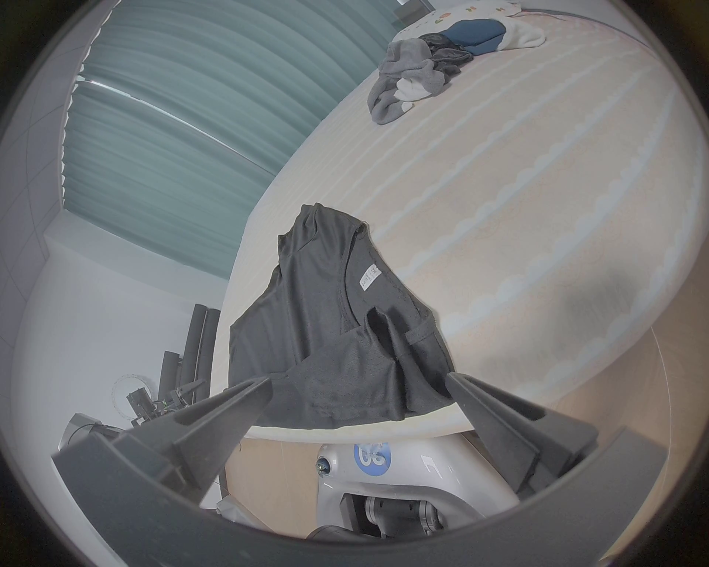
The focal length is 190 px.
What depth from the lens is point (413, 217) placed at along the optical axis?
221mm

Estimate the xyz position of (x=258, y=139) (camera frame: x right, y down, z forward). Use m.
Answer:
(-0.740, -1.119, 1.174)

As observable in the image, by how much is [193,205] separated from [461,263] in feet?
7.374

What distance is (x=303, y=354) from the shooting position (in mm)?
271

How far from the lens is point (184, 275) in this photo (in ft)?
6.338

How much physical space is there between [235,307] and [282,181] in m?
0.721

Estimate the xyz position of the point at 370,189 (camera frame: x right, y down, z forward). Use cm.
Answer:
(2.8, -15.9, 30.3)

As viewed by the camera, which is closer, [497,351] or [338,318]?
[497,351]

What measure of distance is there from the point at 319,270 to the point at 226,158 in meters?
1.684

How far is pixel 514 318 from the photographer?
117 mm

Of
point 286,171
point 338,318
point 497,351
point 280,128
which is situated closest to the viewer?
point 497,351

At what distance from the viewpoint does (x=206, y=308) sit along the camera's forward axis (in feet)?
6.559

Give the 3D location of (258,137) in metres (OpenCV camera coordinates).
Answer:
(-0.737, -1.129, 1.163)

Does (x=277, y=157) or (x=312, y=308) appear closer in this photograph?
(x=312, y=308)

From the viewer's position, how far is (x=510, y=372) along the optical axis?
4.27 inches

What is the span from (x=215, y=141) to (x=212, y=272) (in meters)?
1.708

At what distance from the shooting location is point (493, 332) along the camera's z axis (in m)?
0.126

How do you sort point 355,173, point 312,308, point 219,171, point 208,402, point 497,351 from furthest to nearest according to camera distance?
point 219,171 → point 355,173 → point 312,308 → point 497,351 → point 208,402

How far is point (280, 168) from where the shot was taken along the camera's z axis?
1401 millimetres

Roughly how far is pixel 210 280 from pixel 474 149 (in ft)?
9.506

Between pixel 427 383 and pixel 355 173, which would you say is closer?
pixel 427 383

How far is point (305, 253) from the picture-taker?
1.235ft

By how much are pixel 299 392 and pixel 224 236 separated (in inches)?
87.44
